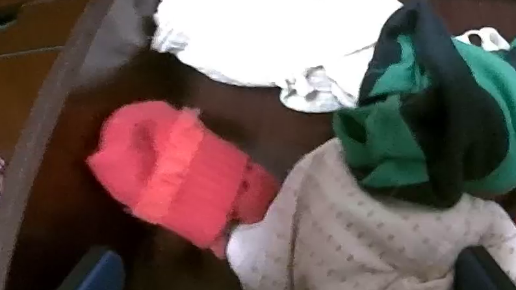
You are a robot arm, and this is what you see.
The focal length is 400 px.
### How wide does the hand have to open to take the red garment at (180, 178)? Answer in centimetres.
It measures about 4 centimetres.

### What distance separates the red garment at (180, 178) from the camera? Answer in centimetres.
It's 12 centimetres away.

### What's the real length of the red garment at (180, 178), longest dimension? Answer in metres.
0.06 metres or so.

